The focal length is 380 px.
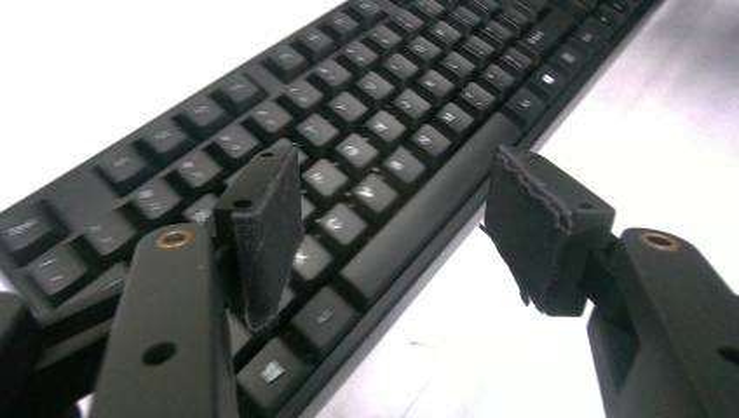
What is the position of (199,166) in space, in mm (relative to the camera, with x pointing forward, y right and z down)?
(149, -67, -17)

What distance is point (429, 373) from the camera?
0.469ft

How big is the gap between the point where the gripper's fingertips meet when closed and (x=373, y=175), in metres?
0.050

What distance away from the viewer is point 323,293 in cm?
13.5

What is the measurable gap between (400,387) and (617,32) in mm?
236

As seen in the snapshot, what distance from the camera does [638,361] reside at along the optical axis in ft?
0.201

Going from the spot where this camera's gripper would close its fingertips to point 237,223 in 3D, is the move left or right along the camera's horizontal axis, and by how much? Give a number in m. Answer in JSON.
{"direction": "left", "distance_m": 0.032}

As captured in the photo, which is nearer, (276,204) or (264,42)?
(276,204)

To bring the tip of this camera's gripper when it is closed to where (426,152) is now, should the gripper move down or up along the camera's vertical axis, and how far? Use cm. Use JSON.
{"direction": "up", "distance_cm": 2.0}

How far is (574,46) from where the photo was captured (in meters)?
0.209

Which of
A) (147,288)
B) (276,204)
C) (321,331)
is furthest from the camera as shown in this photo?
(321,331)

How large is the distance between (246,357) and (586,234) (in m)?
0.107

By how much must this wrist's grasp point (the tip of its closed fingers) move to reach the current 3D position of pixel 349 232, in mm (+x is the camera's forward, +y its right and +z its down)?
(37, -12, 14)

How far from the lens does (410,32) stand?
0.196m

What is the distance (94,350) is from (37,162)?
14.5 cm

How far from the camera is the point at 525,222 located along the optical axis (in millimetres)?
93

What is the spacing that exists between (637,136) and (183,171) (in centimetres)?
23.2

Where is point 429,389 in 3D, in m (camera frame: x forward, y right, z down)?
(0.141, 0.022, 0.067)

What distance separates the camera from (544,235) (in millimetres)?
85

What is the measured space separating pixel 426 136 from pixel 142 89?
0.143 m

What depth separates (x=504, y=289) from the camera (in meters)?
0.161

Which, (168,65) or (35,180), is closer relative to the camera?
(35,180)

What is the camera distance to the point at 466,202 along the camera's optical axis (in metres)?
0.162

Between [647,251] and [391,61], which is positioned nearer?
[647,251]

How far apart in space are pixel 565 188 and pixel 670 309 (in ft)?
0.109

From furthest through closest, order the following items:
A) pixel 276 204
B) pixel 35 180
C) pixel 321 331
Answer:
pixel 35 180 → pixel 321 331 → pixel 276 204

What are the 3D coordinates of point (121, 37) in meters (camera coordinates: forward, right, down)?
(0.202, -0.134, -0.093)
